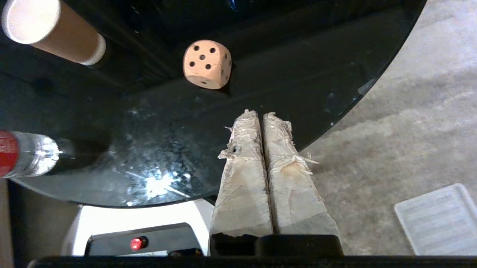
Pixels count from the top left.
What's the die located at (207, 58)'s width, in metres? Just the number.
0.064
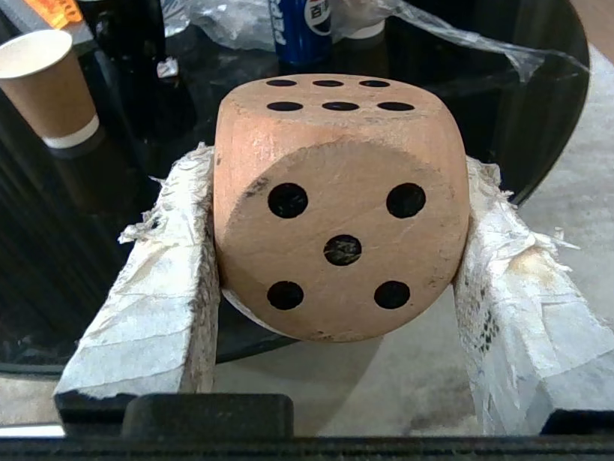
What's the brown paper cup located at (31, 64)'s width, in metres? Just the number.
0.068
